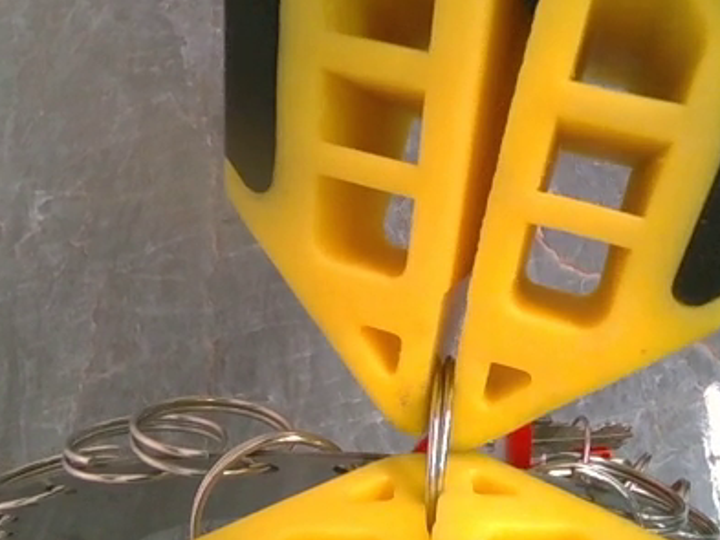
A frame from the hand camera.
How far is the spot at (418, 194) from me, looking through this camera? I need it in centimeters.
Approximately 7.2 cm.
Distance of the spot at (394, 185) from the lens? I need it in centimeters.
Approximately 7.3 cm.
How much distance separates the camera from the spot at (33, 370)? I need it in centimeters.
Approximately 32.8 cm.
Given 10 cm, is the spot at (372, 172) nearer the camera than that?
Yes.
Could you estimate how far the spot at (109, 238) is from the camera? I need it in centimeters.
Approximately 36.3 cm.
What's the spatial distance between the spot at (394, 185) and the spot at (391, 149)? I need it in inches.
Approximately 0.4 in.
